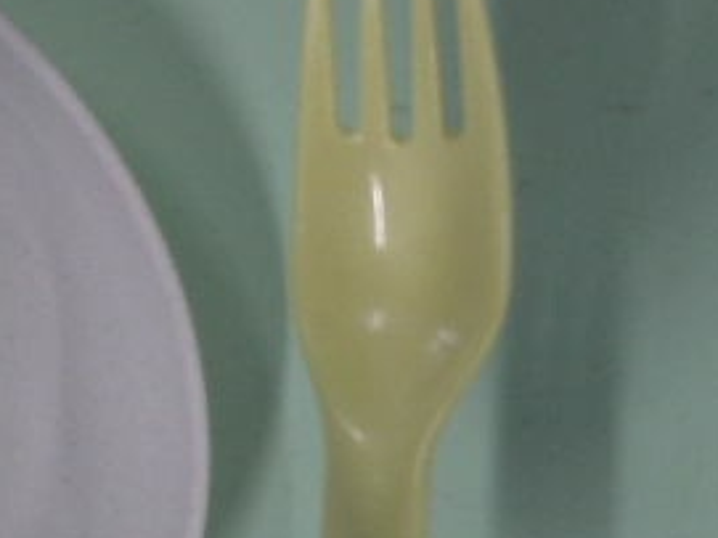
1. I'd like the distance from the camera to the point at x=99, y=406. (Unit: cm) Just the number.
21.9
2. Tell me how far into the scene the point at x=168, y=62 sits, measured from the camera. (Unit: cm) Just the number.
21.3
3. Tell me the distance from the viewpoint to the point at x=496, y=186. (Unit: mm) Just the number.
162
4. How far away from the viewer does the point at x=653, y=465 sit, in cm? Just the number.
24.0
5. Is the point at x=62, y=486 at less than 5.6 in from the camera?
no
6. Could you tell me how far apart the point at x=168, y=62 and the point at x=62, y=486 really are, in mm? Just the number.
81
